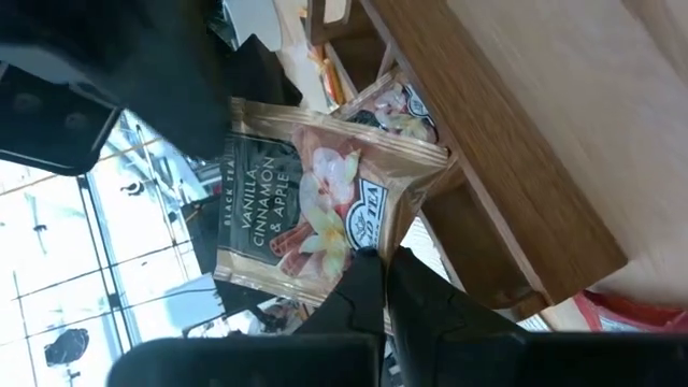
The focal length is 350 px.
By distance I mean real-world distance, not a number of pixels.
1. What's the distance between the point at (x=655, y=315) and the point at (x=464, y=296)?
Around 0.147 m.
2. What's the camera depth reading for the point at (x=538, y=160)?
Around 0.171 m.
3. How far away does the point at (x=99, y=327) sit from the point where this was shot?
Around 2.978 m.
4. Looking at this photo, what's the depth of the point at (x=655, y=315)?
Around 0.157 m.
5. Tell me how far it is between the point at (x=198, y=114) and the point at (x=99, y=327).
Around 3.751 m.
6. The point at (x=198, y=114) is how far from the camera?
Around 0.089 m.
